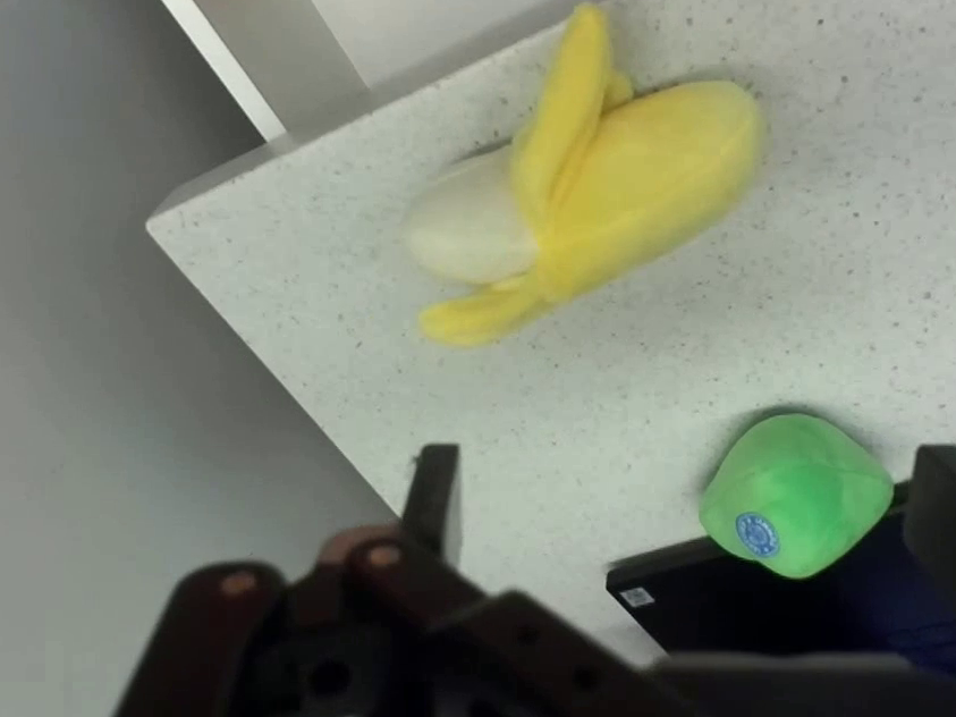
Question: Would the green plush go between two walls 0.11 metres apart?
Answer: yes

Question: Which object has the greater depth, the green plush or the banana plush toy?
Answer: the green plush

